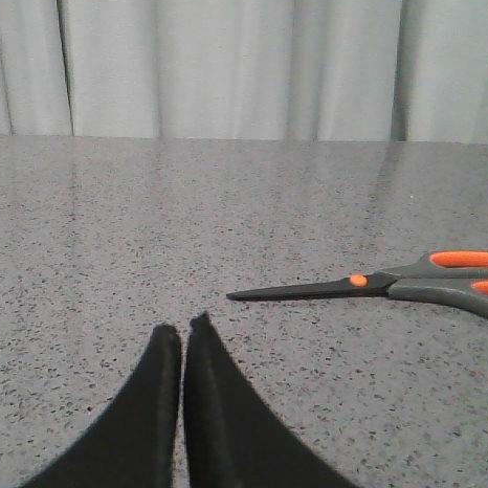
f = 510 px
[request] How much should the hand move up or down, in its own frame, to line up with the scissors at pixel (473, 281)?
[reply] Down by 7.6 centimetres.
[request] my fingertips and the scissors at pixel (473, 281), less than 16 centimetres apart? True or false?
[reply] False.
